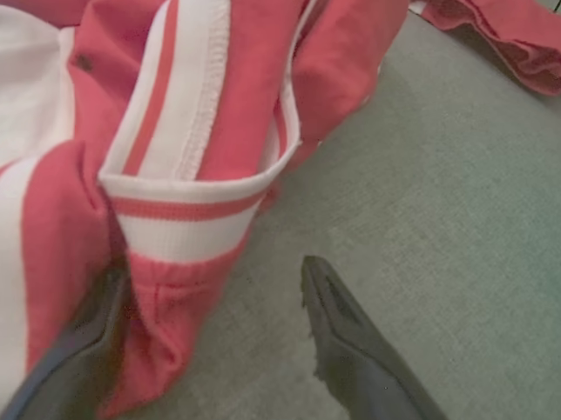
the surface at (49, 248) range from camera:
0.08 m.
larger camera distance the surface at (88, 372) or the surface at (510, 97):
The surface at (510, 97).
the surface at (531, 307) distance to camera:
0.20 m.
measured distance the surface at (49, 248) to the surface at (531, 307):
0.20 m.
